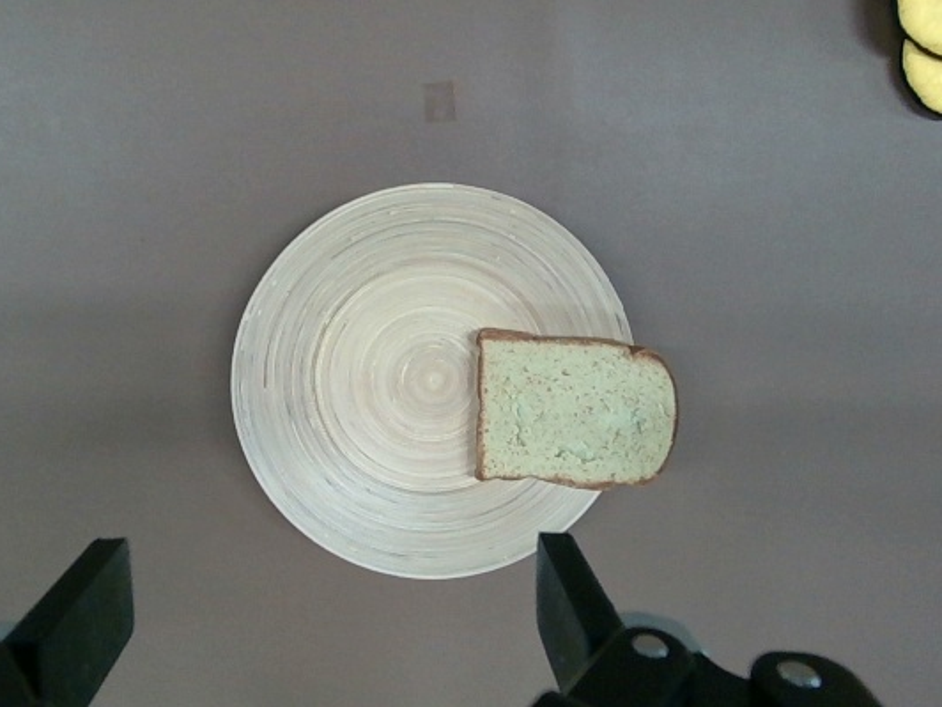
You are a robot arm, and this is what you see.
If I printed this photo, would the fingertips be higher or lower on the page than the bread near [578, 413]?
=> lower
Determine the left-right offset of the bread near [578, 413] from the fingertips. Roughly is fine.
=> right by 15 centimetres
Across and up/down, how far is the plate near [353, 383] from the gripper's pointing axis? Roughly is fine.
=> left by 1 centimetre, down by 4 centimetres
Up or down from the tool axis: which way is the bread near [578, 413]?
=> down
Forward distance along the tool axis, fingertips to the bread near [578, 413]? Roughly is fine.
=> 33 centimetres
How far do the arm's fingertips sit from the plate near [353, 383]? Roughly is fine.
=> 37 centimetres
